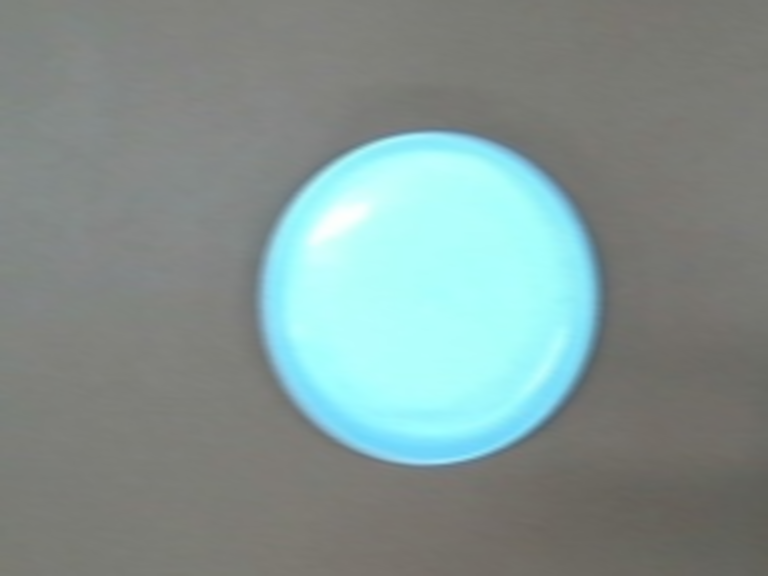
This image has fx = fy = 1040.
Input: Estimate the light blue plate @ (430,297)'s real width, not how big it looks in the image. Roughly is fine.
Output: approx. 191 mm
